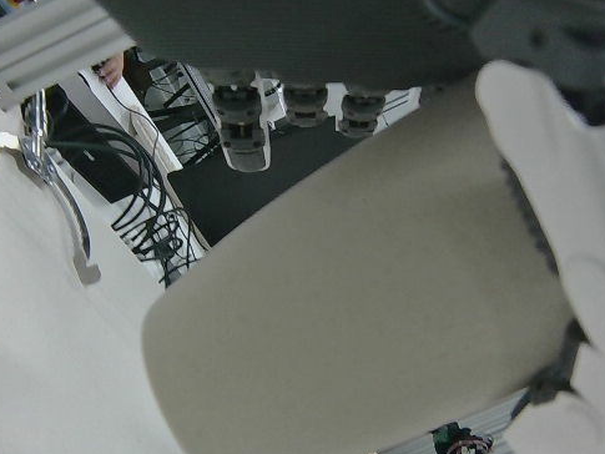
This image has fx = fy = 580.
Between the surface at (559,150) and the beige cup located at (377,314), the one lying at greater depth is the beige cup located at (377,314).
Relative to the camera, the surface at (341,394) sits at a depth of 119 mm.
The depth of the surface at (399,161) is 113 mm.
Comparing how far the surface at (492,41) and the surface at (498,302) are from the camera, the farther is the surface at (498,302).
Checking the surface at (115,171) against the surface at (80,1), the farther from the camera turns out to be the surface at (115,171).
